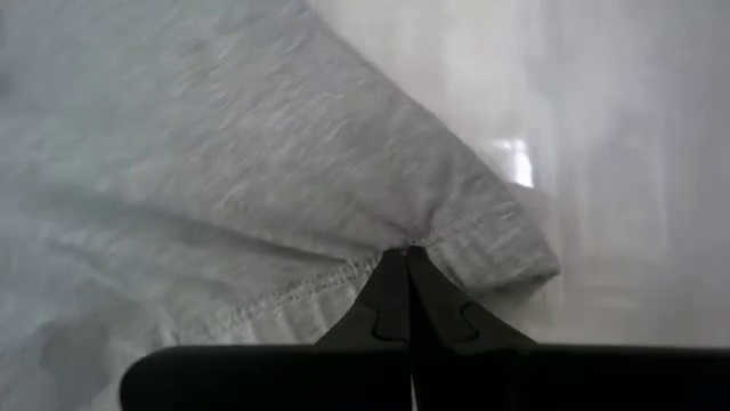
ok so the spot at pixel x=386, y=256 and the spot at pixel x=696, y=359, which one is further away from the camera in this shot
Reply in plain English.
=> The spot at pixel x=386, y=256 is deeper.
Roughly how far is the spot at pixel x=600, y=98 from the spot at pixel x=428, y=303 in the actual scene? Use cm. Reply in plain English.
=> I get 7.3 centimetres.
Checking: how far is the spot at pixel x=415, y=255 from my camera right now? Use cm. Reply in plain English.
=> It's roughly 10.0 centimetres from the lens.
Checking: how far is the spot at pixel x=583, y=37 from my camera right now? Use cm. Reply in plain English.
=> 9.6 centimetres from the camera.
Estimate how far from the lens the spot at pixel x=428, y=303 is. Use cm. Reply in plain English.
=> Estimated at 7.4 centimetres.
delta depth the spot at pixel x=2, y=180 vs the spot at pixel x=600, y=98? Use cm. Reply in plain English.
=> Close to 3.8 centimetres.
